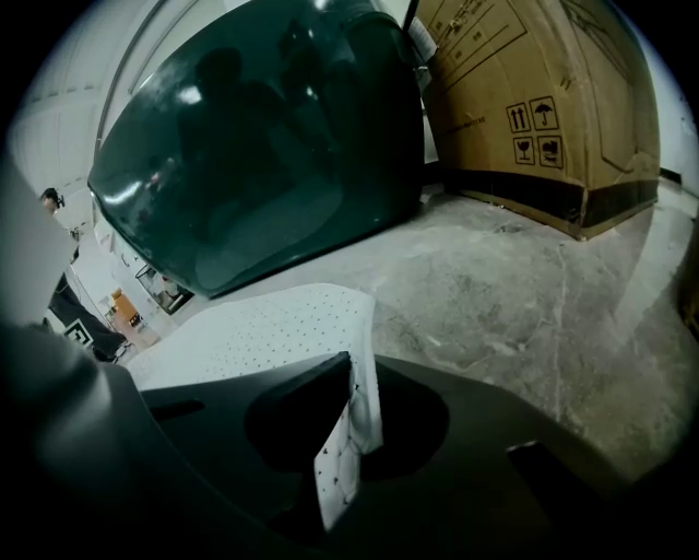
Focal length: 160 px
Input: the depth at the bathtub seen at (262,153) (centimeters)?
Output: I'd say 23.0 cm.
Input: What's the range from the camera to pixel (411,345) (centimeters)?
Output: Around 13.4 cm.
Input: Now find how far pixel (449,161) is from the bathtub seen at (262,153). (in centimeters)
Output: Roughly 49.3 cm in a straight line.
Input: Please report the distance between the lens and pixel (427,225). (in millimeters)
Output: The depth is 311 mm.
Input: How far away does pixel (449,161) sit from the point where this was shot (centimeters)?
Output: Its depth is about 39.4 cm.
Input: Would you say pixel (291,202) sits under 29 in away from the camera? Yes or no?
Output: yes
